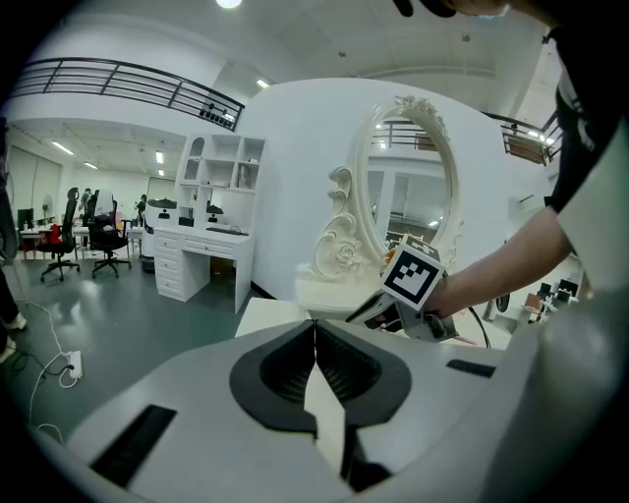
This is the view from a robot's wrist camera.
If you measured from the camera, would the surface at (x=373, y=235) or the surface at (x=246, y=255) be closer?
the surface at (x=373, y=235)
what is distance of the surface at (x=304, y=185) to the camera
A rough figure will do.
~1.4 meters
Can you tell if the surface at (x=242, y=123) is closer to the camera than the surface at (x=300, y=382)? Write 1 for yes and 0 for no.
0
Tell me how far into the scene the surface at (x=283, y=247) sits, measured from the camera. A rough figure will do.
~1.5 meters
